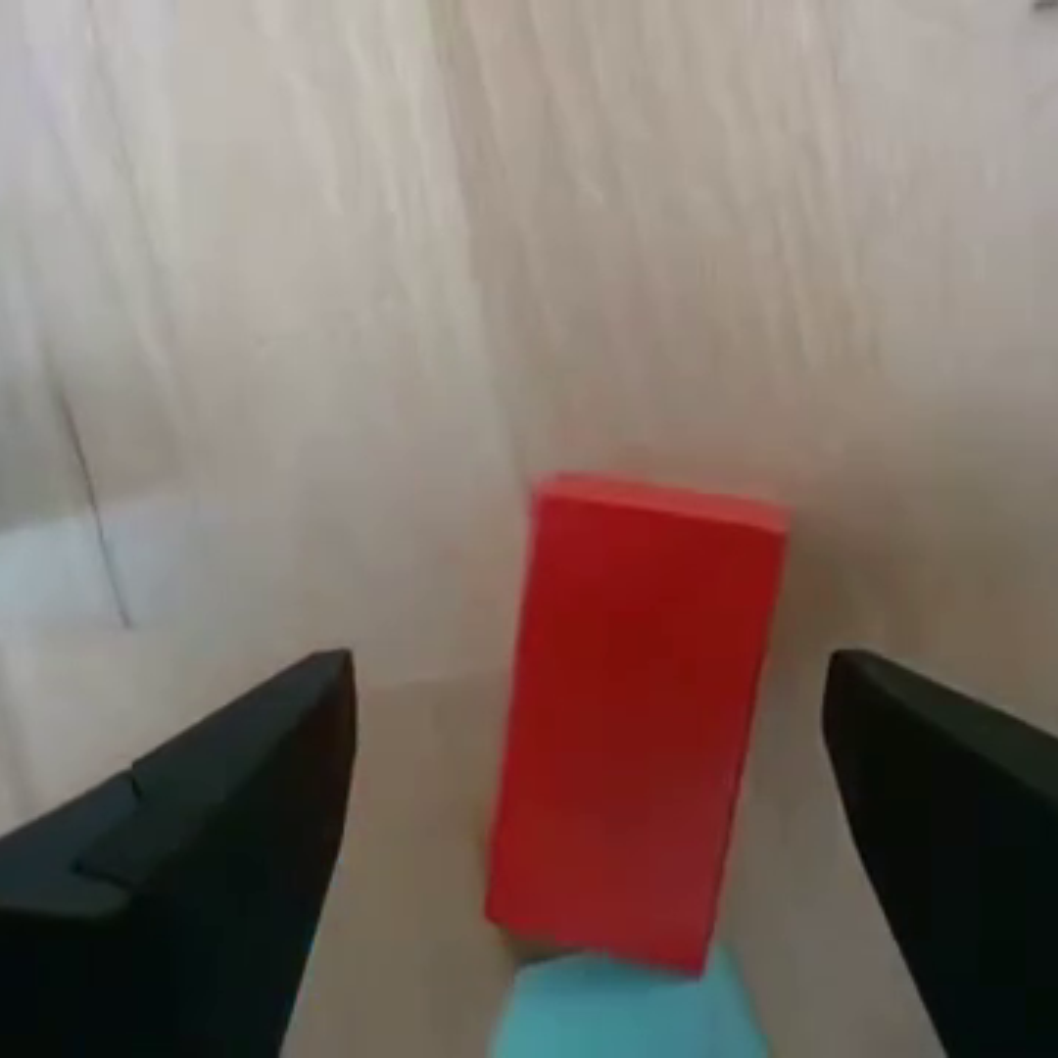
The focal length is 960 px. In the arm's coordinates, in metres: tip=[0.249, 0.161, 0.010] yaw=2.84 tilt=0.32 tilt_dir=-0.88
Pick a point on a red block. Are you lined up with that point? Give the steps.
Red block: at (633, 721)
Spot straight below the gripper: (605, 665)
Error right in the picture ≈ 0.004 m
Error up in the picture ≈ -0.007 m
Picture right, in the arm's axes = (cos(yaw), sin(yaw)) = (cos(2.84), sin(2.84)) = (-0.955, 0.297)
Picture up, in the arm's axes = (-sin(yaw), cos(yaw)) = (-0.297, -0.955)
Move = error right × picture right + error up × picture up = 0.004 × (-0.955, 0.297) + (-0.007) × (-0.297, -0.955) = (-0.002, 0.008) m
New position = tip + move = (0.249, 0.161) + (-0.002, 0.008) = (0.247, 0.169) m
Length of the move = √((-0.002)² + 0.008²) = 0.008 m
Lined up (within 0.02 m)? 0.008 < 0.02, so yes
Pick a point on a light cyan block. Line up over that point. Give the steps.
Light cyan block: at (615, 1012)
Spot straight below the gripper: (605, 665)
Error right in the picture ≈ 0.002 m
Error up in the picture ≈ -0.052 m
Picture right, in the arm's axes = (cos(yaw), sin(yaw)) = (cos(2.84), sin(2.84)) = (-0.955, 0.297)
Picture up, in the arm's axes = (-sin(yaw), cos(yaw)) = (-0.297, -0.955)
Move = error right × picture right + error up × picture up = 0.002 × (-0.955, 0.297) + (-0.052) × (-0.297, -0.955) = (0.014, 0.050) m
New position = tip + move = (0.249, 0.161) + (0.014, 0.050) = (0.263, 0.211) m
Length of the move = √(0.014² + 0.050²) = 0.052 m
Already lined up (within 0.02 m)? 0.052 ≥ 0.02, so no
